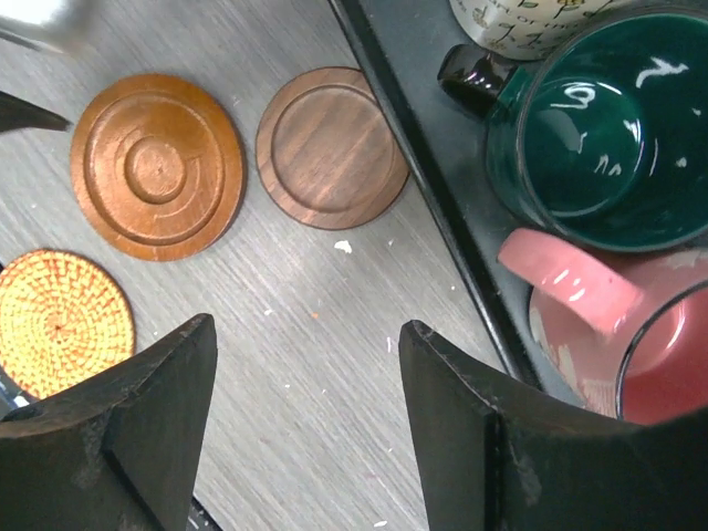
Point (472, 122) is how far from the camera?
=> 26.7cm
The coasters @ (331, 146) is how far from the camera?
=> 27.3cm
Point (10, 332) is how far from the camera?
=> 30.6cm
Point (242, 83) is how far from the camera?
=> 27.4cm
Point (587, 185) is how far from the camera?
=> 26.5cm
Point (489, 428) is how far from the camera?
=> 7.6cm
